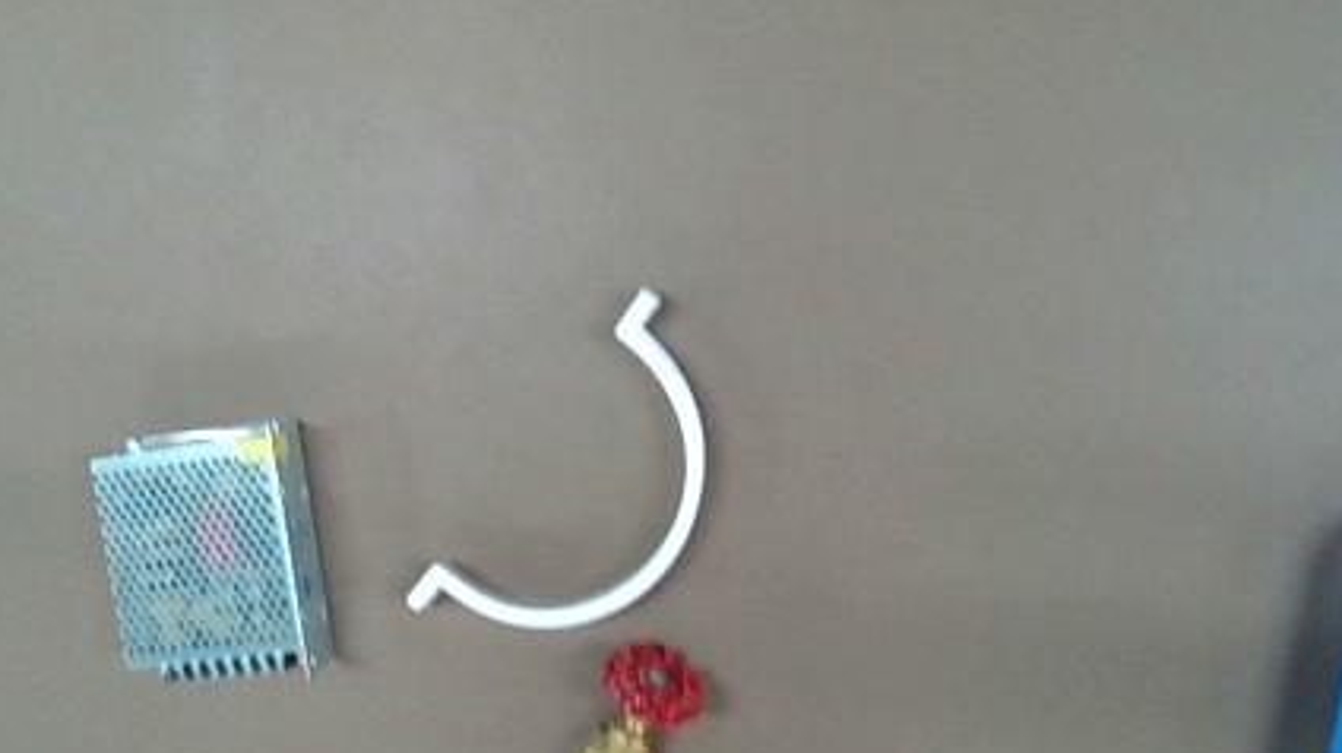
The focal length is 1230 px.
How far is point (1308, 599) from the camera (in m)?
0.578
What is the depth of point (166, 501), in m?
0.620
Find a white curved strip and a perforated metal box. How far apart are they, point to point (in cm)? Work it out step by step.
White curved strip: pixel (634, 330), depth ≈ 59.5 cm
Perforated metal box: pixel (204, 510), depth ≈ 61.7 cm
Offset in the image plane ≈ 23.4 cm
Depth offset = 61.7 - 59.5 = 2.2 cm
Distance = sqrt(offset in the image plane^2 + depth offset^2) = sqrt(23.4^2 + 2.2^2) = 23.5 cm
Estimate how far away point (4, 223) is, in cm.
65.5
